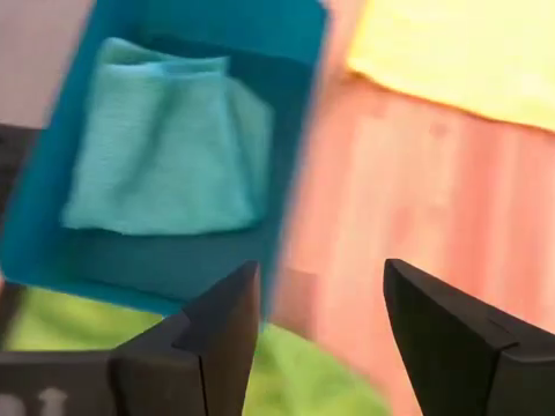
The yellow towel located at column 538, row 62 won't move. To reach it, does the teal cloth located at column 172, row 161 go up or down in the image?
up
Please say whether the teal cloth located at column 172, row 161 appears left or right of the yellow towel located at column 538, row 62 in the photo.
left
